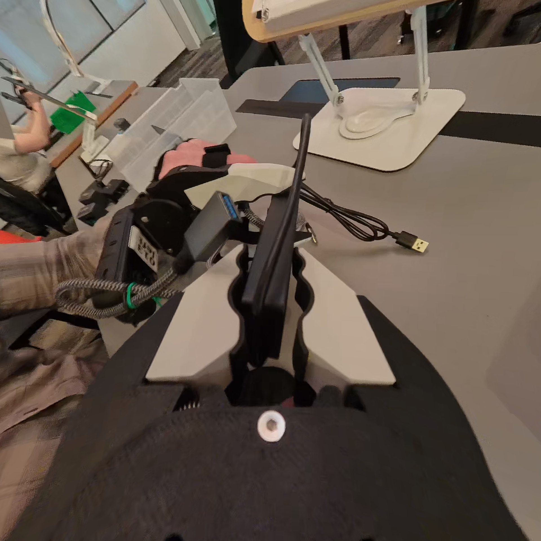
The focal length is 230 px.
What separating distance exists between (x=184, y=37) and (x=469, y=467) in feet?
19.377

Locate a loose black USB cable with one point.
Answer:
(360, 222)

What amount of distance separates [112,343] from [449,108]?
642 millimetres

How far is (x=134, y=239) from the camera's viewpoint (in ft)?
0.620

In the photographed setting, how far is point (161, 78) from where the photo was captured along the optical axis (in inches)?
161.03

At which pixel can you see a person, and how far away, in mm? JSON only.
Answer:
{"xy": [17, 152], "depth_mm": 1509}

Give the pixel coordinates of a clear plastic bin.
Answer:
[181, 117]

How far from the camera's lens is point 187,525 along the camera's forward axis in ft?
0.123

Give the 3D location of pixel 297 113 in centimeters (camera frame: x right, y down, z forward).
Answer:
(5.8, -33.4, 48.3)

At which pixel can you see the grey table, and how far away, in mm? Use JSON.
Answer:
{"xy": [439, 292], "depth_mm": 230}

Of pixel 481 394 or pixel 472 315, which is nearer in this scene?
pixel 481 394

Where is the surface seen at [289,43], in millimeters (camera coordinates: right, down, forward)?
(205, -2482, 2482)

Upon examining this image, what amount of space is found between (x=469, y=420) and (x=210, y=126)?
2.108ft

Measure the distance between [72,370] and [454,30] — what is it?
2.559 metres

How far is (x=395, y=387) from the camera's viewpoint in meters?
0.062

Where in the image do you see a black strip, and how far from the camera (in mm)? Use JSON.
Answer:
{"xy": [497, 126], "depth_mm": 286}

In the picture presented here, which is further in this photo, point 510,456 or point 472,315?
point 472,315

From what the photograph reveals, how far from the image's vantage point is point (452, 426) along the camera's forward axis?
5.4cm

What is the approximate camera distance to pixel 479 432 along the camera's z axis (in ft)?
0.579

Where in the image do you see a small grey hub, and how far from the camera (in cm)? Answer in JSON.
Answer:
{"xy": [210, 225], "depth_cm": 12.0}

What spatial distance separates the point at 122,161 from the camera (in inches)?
24.25

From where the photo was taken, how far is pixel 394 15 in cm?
188.3

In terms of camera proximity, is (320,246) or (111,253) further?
(320,246)
